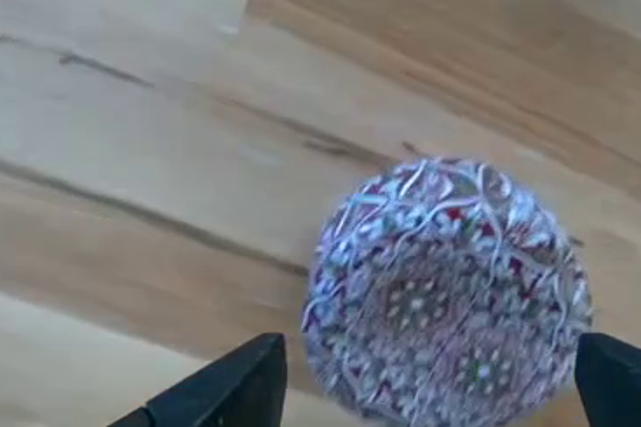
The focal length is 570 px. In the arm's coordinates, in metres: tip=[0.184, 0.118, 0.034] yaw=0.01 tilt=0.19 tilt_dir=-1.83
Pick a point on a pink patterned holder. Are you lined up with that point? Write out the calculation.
Pink patterned holder: pixel (445, 323)
Where the gripper would land: (443, 342)
Offset right in the picture ~ 0.000 m
Offset up in the picture ~ 0.004 m
Picture right, in the arm's axes = (cos(yaw), sin(yaw)) = (cos(0.01), sin(0.01)) = (1.000, 0.010)
Picture up, in the arm's axes = (-sin(yaw), cos(yaw)) = (-0.010, 1.000)
Move = offset right * picture right + offset up * picture up = 0.000 * (1.000, 0.010) + 0.004 * (-0.010, 1.000) = (0.000, 0.004) m
Goal = tip + move = (0.184, 0.118) + (0.000, 0.004) = (0.184, 0.122) m
Length of the move = sqrt(0.000**2 + 0.004**2) = 0.004 m
Lined up (within 0.02 m)? 0.004 < 0.02, so yes
